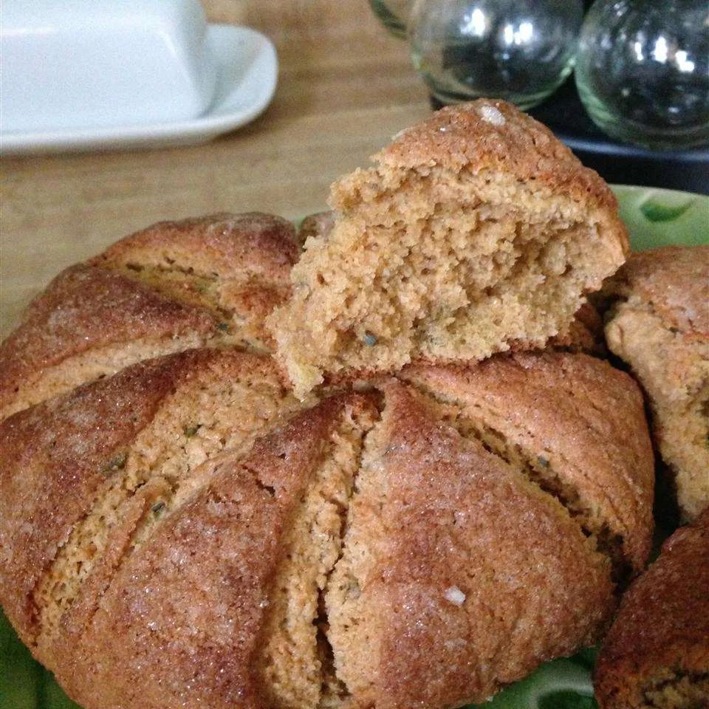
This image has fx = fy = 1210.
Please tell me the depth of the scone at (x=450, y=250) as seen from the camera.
Estimated at 10.4 inches.
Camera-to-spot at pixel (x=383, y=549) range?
Roughly 9.7 inches from the viewpoint.
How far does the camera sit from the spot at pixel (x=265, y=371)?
Depth: 10.7 inches.
